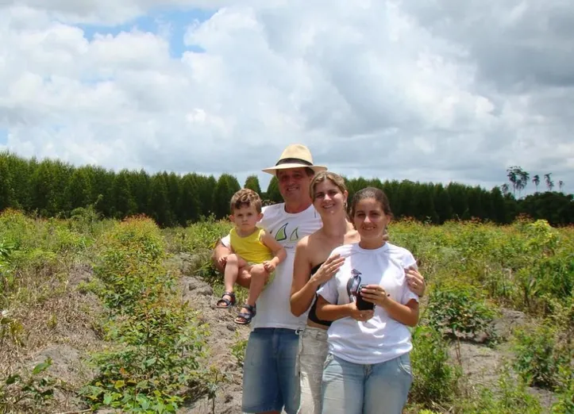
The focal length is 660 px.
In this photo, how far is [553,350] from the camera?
4.96 metres

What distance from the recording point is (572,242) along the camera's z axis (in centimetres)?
911

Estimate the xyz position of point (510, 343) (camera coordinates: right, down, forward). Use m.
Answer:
(2.05, 1.25, 6.09)

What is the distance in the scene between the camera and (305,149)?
11.6ft

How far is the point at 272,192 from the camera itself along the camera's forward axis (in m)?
20.5

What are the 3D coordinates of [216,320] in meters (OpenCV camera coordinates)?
(-0.82, 1.31, 7.64)

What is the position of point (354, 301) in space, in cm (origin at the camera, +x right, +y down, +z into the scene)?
(29, 40, 281)

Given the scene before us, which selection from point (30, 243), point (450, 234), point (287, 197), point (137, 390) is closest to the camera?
point (287, 197)

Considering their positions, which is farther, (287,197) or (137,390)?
(137,390)

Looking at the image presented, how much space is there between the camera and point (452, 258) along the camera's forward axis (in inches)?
402

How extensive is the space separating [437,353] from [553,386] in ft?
3.02

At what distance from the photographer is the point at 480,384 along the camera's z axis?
4527mm

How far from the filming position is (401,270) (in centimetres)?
292

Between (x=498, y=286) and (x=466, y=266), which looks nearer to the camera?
(x=498, y=286)

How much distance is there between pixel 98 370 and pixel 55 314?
1.55 meters

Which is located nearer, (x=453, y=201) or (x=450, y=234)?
(x=450, y=234)

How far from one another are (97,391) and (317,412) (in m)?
1.76

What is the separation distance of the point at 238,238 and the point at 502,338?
3.58 m

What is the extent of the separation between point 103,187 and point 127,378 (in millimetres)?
15168

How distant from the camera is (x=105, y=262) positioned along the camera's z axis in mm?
8656

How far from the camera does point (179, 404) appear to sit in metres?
4.86

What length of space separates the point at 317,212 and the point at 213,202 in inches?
703

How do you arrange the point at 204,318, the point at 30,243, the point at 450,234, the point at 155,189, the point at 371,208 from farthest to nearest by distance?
the point at 155,189 > the point at 450,234 > the point at 30,243 > the point at 204,318 > the point at 371,208
